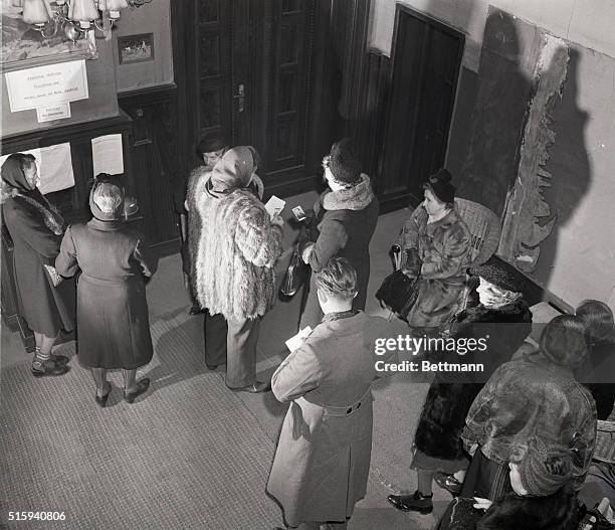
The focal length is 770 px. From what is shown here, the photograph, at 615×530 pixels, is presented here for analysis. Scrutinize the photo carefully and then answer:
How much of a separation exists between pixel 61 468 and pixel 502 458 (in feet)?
8.44

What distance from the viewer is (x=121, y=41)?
550 centimetres

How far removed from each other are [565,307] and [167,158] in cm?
324

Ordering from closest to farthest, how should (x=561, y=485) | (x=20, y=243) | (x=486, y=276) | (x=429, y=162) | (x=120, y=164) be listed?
(x=561, y=485) → (x=486, y=276) → (x=20, y=243) → (x=120, y=164) → (x=429, y=162)

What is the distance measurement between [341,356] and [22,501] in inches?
86.8

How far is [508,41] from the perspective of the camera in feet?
18.0

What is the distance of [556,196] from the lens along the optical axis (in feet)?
18.2

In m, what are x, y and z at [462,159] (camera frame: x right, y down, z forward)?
(1.28, -0.87, 6.40)

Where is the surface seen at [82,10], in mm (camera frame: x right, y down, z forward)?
(-1258, -1424, 4336)

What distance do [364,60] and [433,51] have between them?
60 centimetres

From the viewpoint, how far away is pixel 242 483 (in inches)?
180

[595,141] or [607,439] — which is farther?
[595,141]

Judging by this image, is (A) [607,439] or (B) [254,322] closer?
(A) [607,439]

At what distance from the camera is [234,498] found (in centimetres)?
448

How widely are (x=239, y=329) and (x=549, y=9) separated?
2963 millimetres

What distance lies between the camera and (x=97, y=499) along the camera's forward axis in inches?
174

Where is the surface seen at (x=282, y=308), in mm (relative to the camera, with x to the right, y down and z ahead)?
(-190, 334, 5988)

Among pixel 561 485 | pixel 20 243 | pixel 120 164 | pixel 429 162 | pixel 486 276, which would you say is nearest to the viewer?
pixel 561 485

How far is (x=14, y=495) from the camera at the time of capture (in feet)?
14.5

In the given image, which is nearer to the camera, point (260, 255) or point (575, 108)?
point (260, 255)

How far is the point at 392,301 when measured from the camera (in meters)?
5.29

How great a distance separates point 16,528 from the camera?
4227 mm

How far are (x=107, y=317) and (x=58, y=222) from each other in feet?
2.20
